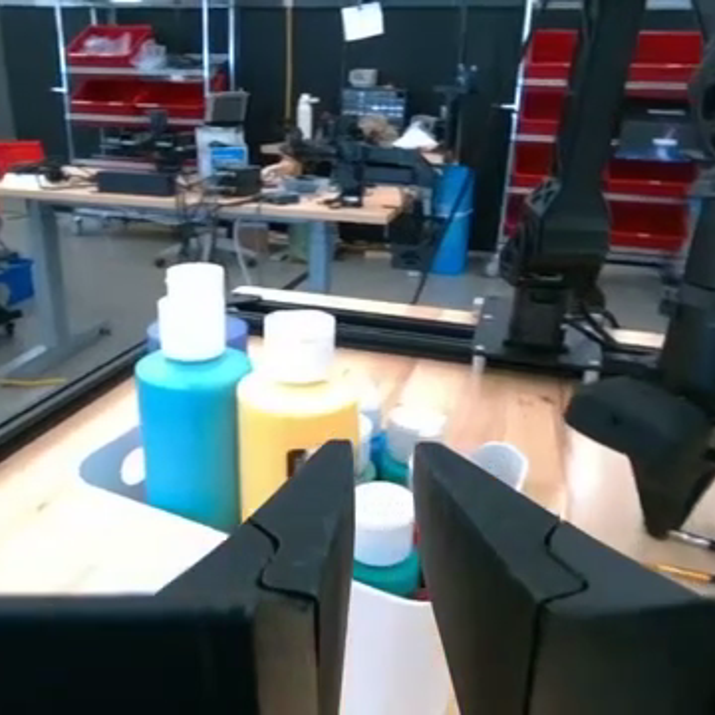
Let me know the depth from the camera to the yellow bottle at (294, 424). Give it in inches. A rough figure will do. It's about 9 inches away.
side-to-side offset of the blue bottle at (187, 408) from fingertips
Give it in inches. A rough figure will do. 3 inches to the left, more or less.
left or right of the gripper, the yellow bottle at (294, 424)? The yellow bottle at (294, 424)? left.
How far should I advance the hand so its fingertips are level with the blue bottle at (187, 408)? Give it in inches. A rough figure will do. Approximately 5 inches.
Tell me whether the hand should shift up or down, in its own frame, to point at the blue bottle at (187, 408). In the tool frame, pointing straight at the blue bottle at (187, 408) requires the gripper to move down.
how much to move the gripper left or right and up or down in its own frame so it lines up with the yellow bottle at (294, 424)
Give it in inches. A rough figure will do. It's 1 inch to the left and 2 inches down.
